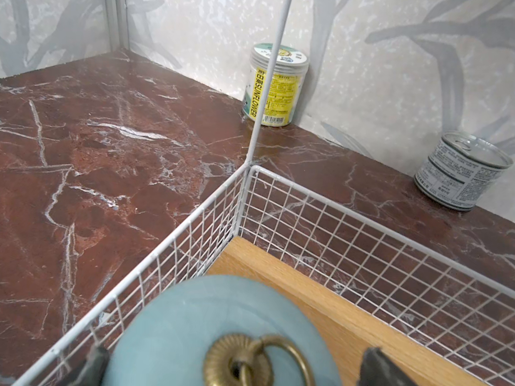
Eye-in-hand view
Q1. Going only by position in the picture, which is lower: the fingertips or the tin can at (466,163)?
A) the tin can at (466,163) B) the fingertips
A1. B

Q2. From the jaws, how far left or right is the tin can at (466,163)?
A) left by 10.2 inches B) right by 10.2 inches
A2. B

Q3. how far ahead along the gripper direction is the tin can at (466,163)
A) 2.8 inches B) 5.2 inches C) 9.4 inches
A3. C

